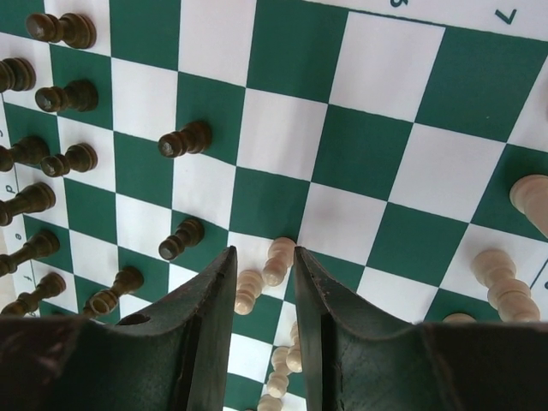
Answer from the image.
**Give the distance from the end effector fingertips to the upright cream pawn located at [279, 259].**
approx. 0.018 m

